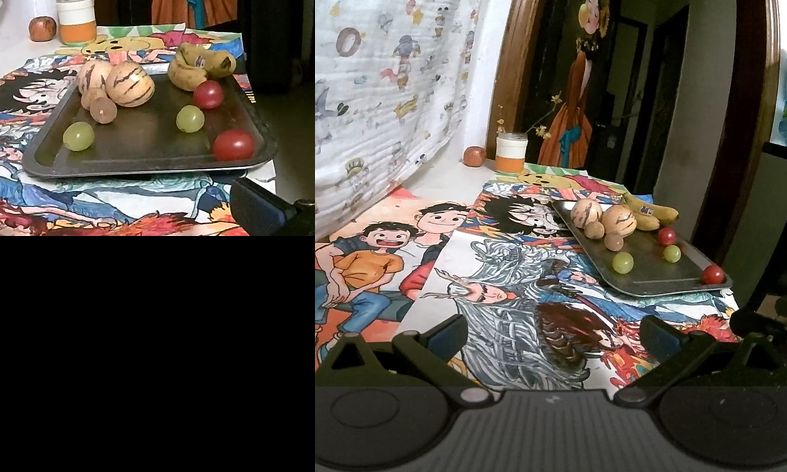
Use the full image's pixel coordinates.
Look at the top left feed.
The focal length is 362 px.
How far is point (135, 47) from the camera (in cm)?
72.8
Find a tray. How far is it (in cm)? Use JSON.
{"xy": [148, 143], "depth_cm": 32.8}
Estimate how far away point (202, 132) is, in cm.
33.2
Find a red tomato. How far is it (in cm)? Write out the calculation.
Pixel: (208, 94)
Endpoints: (201, 82), (214, 109)
Size in pixels = sqrt((214 - 201)^2 + (109 - 82)^2) = 30 px
True size: about 3.1 cm
Depth = focal length * true size / size in pixels = 362 * 3.1 / 30 = 37.4 cm
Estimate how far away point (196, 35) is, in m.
0.756
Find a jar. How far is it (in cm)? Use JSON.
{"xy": [76, 22], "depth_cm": 76.7}
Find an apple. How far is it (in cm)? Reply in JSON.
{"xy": [42, 28], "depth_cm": 83.2}
